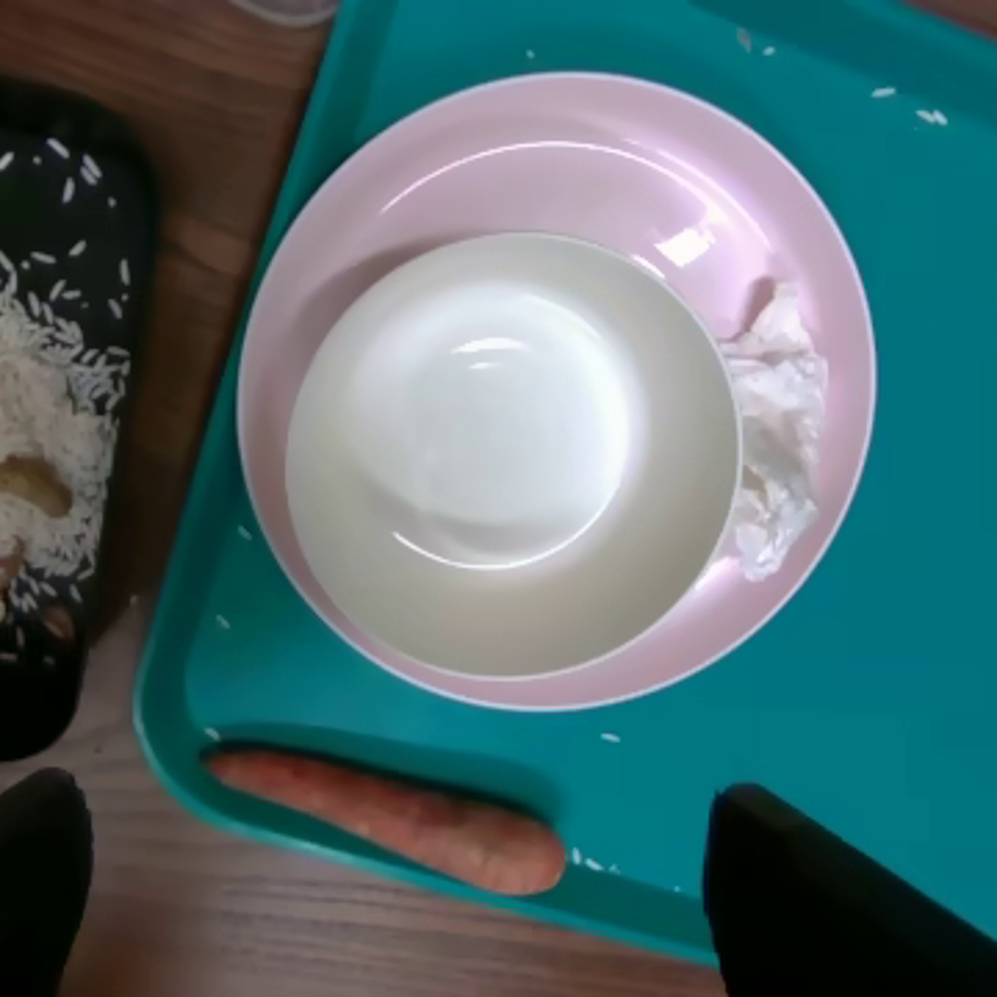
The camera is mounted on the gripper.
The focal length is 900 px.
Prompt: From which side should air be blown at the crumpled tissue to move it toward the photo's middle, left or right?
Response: right

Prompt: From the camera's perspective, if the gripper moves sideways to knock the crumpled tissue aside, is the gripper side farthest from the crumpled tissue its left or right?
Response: left

